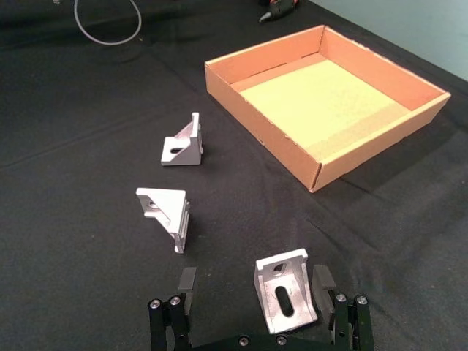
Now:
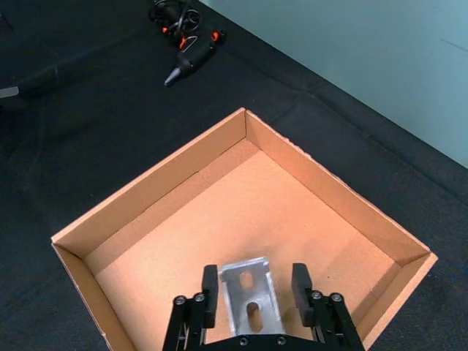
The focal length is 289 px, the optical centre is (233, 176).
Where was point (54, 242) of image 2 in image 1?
[207, 64]
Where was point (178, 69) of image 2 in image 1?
[269, 13]
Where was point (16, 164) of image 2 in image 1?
[158, 48]
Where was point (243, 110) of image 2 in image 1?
[322, 26]
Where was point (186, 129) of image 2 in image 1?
hidden
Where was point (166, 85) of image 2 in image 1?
[260, 22]
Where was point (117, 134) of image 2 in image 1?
[227, 42]
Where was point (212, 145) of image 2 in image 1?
[299, 45]
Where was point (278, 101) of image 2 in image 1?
hidden
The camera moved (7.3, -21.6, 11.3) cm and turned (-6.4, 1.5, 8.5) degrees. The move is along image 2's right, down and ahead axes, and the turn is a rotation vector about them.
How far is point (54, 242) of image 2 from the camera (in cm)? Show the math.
Match in image 1: (207, 64)
Lens distortion: small
Without the rotation = (207, 64) rotated by (6.4, -1.5, -8.5) degrees = (178, 31)
Disparity in y = 31 − 242 = -211 px
Pixels from centre = 31 − 176 = -145 px
Depth = (focal length × move down − pixels from centre × move ahead) / disparity = (289 × (-21.6) − (-145) × 11.3) / (-211) = (-6242.4 − (-1638.5)) / (-211) = -4603.9 / (-211) = 21.8 cm
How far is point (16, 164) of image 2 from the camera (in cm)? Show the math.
Match in image 1: (158, 48)
Lens distortion: small
Without the rotation = (158, 48) rotated by (6.4, -1.5, -8.5) degrees = (124, 20)
Disparity in y = 20 − 164 = -144 px
Pixels from centre = 20 − 176 = -156 px
Depth = (focal length × move down − pixels from centre × move ahead) / disparity = (289 × (-21.6) − (-156) × 11.3) / (-144) = (-6242.4 − (-1762.8)) / (-144) = -4479.6 / (-144) = 31.1 cm
